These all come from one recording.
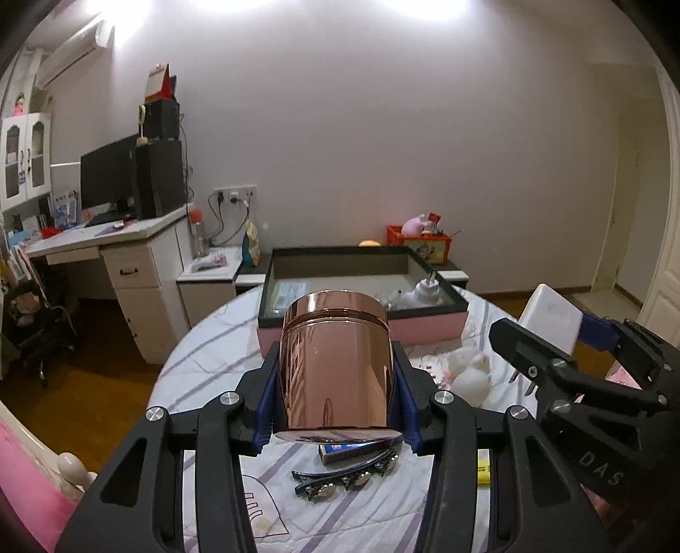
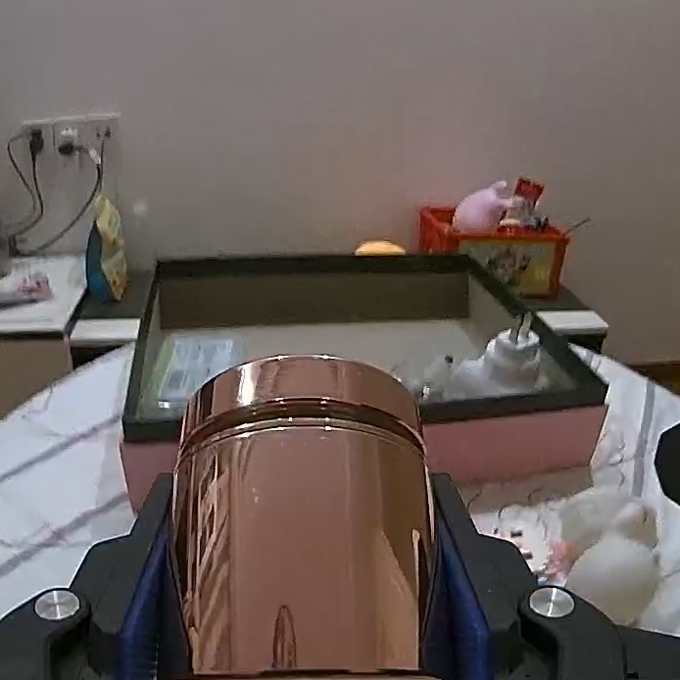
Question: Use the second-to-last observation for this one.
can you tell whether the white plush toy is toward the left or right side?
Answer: right

